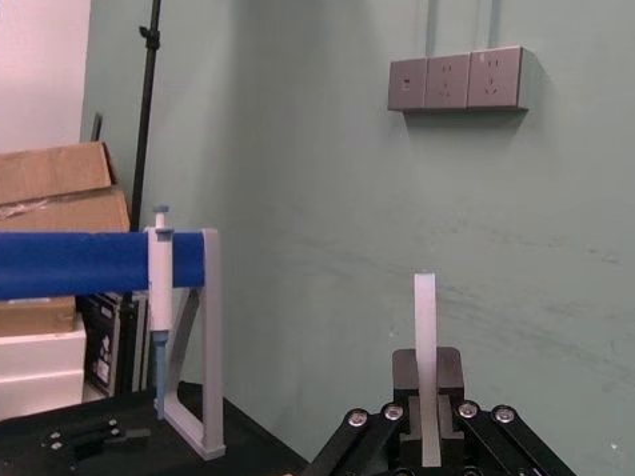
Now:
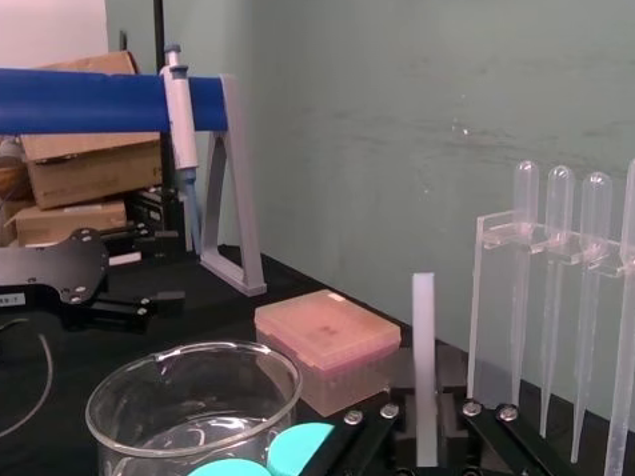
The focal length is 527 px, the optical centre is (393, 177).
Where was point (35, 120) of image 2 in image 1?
[14, 285]
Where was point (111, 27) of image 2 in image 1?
[87, 107]
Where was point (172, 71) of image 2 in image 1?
[158, 233]
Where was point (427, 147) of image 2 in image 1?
[395, 291]
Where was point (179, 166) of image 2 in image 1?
[153, 327]
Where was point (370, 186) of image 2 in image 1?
[335, 318]
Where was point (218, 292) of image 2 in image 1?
[174, 453]
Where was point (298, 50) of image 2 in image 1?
[275, 172]
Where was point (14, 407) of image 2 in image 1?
out of view
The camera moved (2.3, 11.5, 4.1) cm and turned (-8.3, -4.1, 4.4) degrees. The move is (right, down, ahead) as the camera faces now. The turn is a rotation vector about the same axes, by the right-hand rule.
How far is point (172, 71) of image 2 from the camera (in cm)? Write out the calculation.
Same point in image 1: (158, 233)
Lens distortion: small
Without the rotation = (158, 233) rotated by (8.3, 4.1, -4.4) degrees = (205, 172)
Disparity in y = 172 - 71 = 101 px
Pixels from centre = 172 - 177 = -5 px
Depth = (focal length · move down - pixels from centre · move ahead) / disparity = (527 · 11.5 - (-5) · 4.1) / 101 = (6060.5 - (-20.5)) / 101 = 6081 / 101 = 60.2 cm
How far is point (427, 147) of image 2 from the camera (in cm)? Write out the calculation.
Same point in image 1: (395, 291)
Lens distortion: small
Without the rotation = (395, 291) rotated by (8.3, 4.1, -4.4) degrees = (438, 211)
Disparity in y = 211 - 147 = 64 px
Pixels from centre = 211 - 177 = 34 px
Depth = (focal length · move down - pixels from centre · move ahead) / disparity = (527 · 11.5 - 34 · 4.1) / 64 = (6060.5 - 139.4) / 64 = 5921.1 / 64 = 92.5 cm
